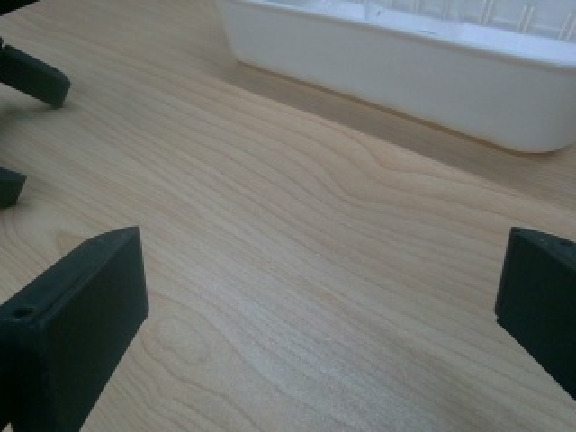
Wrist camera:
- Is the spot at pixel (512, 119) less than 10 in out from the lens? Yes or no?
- yes
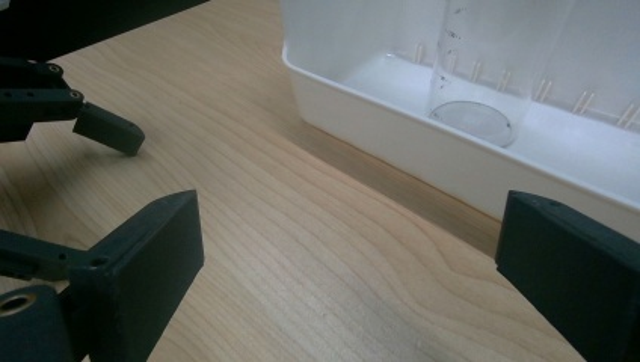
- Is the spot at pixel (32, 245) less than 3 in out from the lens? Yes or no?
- no
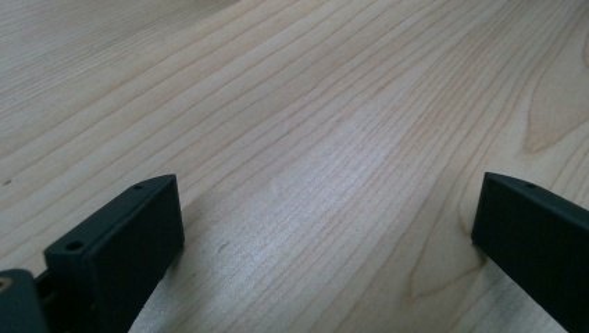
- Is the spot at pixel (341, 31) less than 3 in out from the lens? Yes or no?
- no
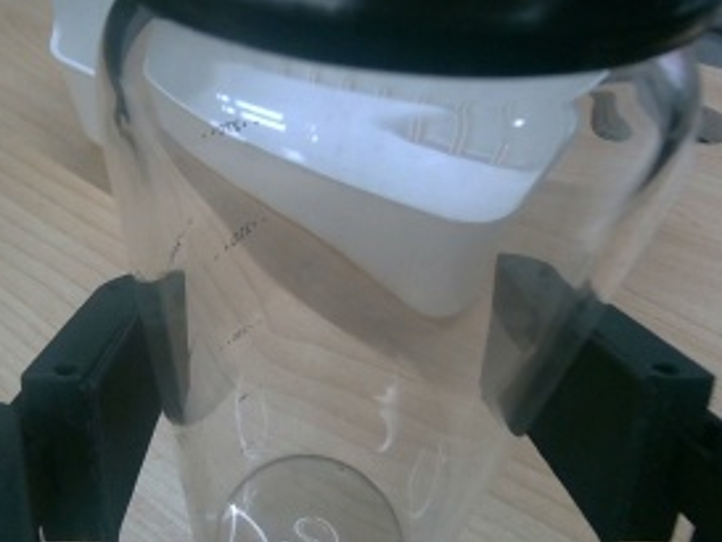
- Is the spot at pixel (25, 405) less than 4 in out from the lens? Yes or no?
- yes
